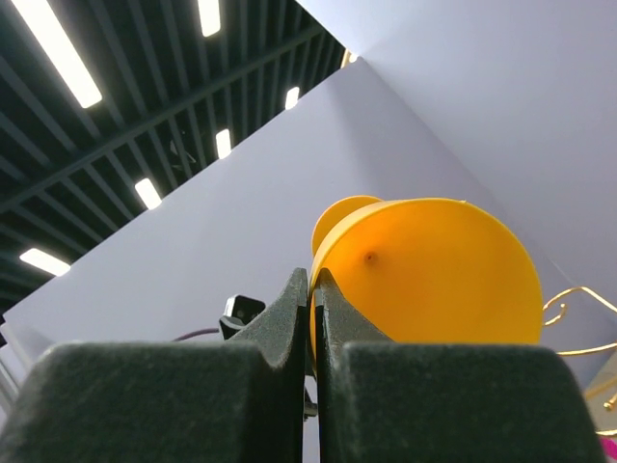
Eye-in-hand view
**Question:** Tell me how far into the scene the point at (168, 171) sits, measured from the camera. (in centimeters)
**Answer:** Roughly 298.3 centimeters from the viewpoint.

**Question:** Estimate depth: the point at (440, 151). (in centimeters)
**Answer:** Around 93.5 centimeters.

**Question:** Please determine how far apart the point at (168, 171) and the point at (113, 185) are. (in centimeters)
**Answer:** approx 44.7 centimeters

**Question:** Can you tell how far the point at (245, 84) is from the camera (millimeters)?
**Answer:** Estimated at 2662 millimeters.

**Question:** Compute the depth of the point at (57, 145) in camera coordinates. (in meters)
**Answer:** I'd estimate 2.068 meters.

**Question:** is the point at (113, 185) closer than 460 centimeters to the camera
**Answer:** Yep

